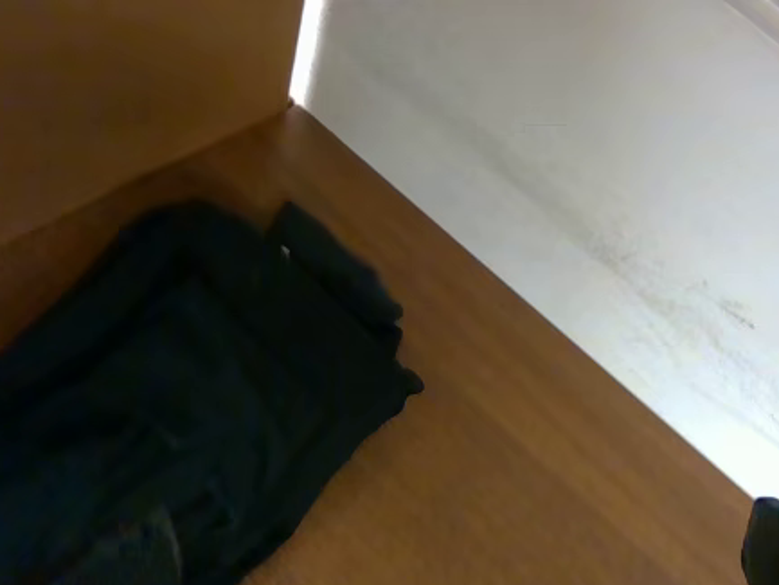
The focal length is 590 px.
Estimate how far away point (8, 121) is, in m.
0.435
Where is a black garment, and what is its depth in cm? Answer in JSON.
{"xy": [195, 387], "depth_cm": 42.5}
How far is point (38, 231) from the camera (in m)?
0.521
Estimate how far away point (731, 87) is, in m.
0.436
